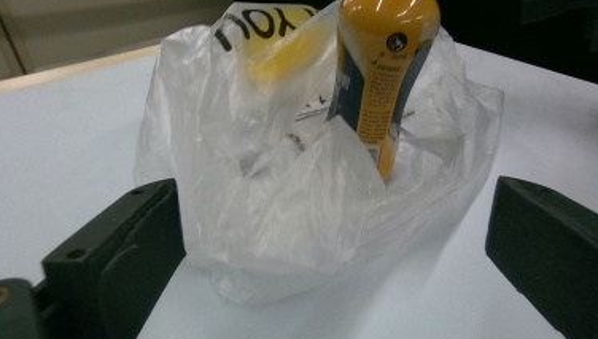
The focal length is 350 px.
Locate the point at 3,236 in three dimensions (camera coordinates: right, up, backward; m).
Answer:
(-0.175, -0.040, -0.204)

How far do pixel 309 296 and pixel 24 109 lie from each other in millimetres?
301

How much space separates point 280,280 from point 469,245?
0.133 metres

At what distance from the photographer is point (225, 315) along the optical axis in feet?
0.592

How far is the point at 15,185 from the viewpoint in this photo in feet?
0.770

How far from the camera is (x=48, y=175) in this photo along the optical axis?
24.5 centimetres

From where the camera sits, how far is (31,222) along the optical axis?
21.4cm

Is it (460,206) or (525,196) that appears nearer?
(525,196)

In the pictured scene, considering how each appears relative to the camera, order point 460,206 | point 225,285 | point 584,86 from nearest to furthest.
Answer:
point 225,285, point 460,206, point 584,86

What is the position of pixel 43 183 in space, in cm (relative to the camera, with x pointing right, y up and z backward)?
(-17.8, -1.0, -23.9)

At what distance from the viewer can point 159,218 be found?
0.080 meters

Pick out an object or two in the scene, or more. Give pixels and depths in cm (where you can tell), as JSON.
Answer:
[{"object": "bottle", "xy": [380, 67], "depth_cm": 20.0}, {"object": "bag", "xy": [282, 194]}]

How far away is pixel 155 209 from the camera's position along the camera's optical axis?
78 millimetres

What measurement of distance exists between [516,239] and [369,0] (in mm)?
148

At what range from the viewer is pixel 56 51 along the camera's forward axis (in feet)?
4.425

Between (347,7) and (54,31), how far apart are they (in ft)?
5.034

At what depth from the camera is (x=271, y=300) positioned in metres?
0.189

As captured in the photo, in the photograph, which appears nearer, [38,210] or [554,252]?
[554,252]
